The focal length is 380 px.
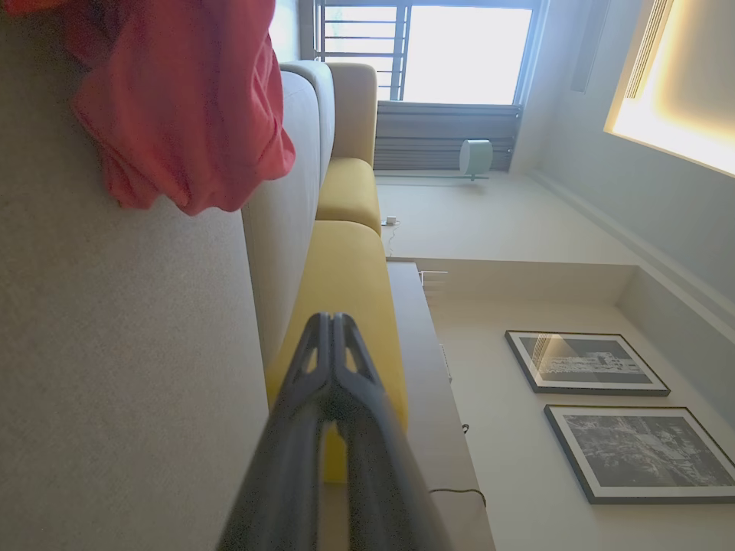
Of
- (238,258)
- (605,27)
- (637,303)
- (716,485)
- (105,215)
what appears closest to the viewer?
(105,215)

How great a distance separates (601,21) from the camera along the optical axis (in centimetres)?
314.3

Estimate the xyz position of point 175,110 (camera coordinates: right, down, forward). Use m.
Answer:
(-0.077, -0.067, 0.146)

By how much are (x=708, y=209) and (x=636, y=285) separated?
0.539 meters

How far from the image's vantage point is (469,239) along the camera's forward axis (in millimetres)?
2467

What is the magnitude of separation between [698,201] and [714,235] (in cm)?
23.3

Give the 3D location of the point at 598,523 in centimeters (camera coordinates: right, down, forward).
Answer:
(77.8, 83.5, 126.5)

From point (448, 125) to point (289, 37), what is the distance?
1.711m

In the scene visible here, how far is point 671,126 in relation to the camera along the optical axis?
2.462m

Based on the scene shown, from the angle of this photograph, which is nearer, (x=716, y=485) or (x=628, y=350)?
(x=716, y=485)

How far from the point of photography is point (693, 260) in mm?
2292

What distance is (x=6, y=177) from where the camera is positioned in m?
0.125

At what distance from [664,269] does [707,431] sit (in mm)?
1018

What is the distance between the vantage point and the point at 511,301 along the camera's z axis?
2398 mm

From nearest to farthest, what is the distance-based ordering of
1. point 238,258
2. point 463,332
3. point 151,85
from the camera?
1. point 151,85
2. point 238,258
3. point 463,332

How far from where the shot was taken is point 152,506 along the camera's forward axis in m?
0.227

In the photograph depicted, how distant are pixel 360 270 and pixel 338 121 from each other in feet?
5.906

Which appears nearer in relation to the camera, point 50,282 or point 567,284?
point 50,282

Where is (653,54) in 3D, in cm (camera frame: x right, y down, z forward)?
(187.8, -145.5, 261.1)

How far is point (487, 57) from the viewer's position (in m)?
3.705

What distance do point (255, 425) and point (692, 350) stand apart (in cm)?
234.8

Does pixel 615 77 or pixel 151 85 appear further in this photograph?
pixel 615 77

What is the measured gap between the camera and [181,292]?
0.861ft
